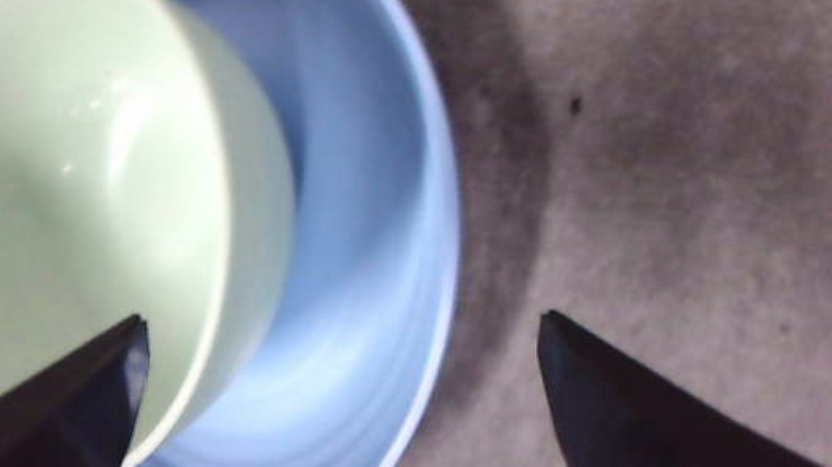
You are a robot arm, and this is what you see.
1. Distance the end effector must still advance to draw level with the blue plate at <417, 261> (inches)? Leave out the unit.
2.3
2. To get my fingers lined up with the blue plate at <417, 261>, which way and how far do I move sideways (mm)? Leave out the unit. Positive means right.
19
